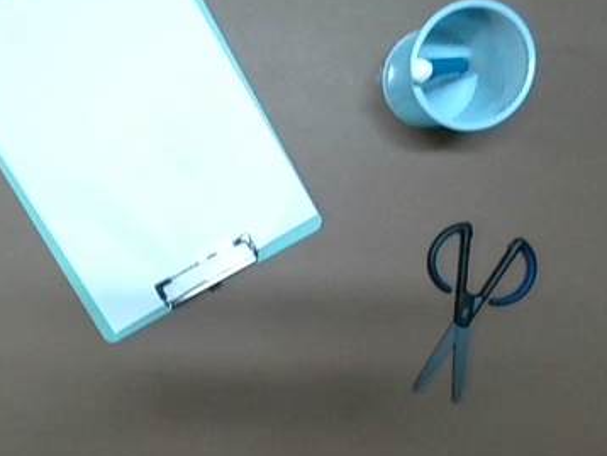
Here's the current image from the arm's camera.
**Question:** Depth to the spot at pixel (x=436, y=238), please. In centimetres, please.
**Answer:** 59.4 cm.

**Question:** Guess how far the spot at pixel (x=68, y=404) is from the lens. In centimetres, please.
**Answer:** 57.5 cm.

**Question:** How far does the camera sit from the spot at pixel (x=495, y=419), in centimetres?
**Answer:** 61.7 cm.

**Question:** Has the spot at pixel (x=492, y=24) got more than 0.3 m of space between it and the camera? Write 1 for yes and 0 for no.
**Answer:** 1

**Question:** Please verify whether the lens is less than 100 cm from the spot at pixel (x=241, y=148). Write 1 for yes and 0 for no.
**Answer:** 1

